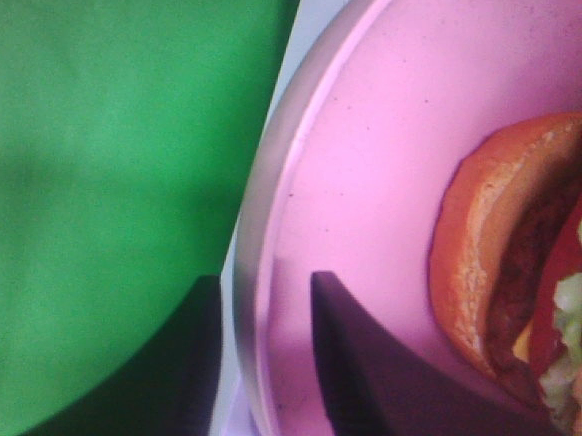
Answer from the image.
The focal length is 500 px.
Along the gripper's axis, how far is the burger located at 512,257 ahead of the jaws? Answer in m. About 0.054 metres along the axis.
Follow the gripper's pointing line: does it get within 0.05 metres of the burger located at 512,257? No
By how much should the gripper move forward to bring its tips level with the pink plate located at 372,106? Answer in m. Around 0.056 metres to go.
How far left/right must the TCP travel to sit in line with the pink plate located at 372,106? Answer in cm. 3.0 centimetres right, roughly.
